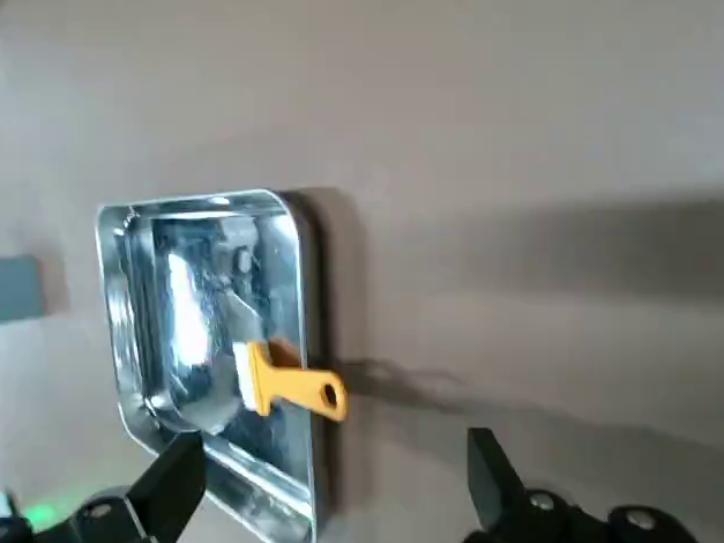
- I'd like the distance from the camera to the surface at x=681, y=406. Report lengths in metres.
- That's 0.132 m.
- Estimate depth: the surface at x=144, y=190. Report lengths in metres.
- Around 0.365 m.
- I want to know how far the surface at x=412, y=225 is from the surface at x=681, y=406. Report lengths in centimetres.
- I'd say 11.2 cm.
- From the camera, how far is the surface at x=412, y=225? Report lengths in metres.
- Its depth is about 0.191 m.
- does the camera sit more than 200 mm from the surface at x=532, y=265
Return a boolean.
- False
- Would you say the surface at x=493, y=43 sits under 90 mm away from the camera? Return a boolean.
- False
